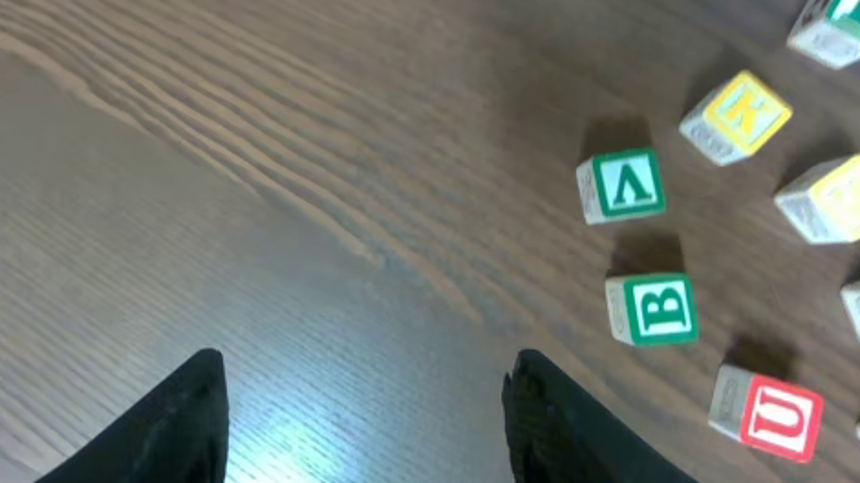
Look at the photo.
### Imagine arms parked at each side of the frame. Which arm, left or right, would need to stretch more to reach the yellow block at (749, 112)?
Left.

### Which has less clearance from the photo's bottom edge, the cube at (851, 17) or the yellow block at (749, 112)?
The yellow block.

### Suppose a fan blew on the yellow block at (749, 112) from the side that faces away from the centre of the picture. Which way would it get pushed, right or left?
Left.

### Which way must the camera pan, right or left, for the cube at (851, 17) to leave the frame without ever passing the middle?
Left.

